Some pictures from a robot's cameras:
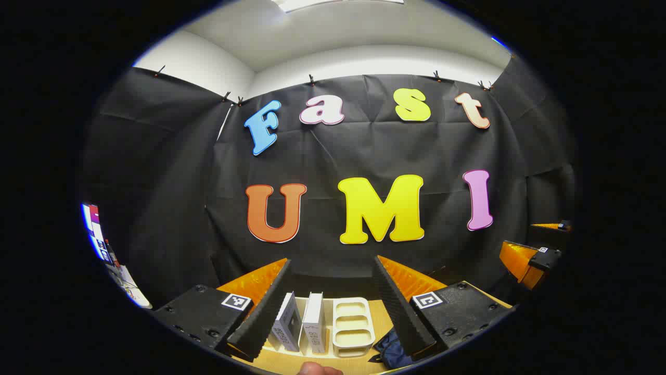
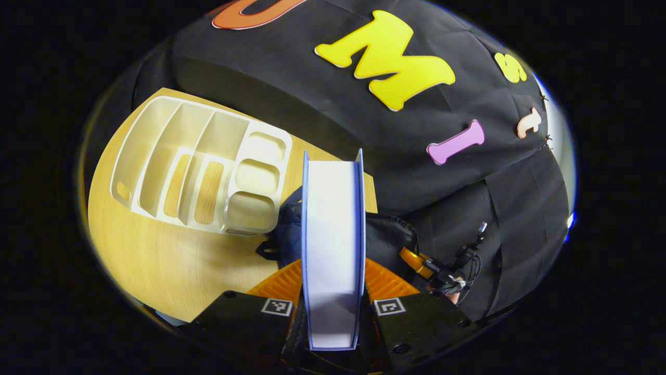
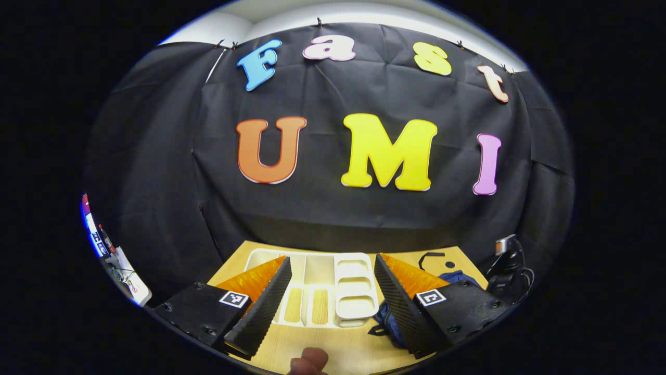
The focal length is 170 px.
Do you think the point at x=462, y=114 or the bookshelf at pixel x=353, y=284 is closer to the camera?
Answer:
the bookshelf at pixel x=353, y=284
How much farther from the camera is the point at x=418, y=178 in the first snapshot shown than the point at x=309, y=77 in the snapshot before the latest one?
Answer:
9.0 inches
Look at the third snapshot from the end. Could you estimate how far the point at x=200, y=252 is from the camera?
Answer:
22.2 inches
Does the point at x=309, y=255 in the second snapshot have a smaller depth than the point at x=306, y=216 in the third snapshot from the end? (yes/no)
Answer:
yes
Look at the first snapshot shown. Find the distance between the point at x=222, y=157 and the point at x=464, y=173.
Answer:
46.1 inches
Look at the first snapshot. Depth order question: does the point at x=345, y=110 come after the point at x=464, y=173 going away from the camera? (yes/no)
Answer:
yes
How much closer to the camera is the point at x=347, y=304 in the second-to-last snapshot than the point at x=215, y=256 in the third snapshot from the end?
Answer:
21.4 inches
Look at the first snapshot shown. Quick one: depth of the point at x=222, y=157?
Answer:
28.9 inches
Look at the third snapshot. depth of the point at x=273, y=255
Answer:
15.5 inches
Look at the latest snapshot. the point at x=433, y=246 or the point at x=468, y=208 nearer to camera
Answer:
the point at x=468, y=208
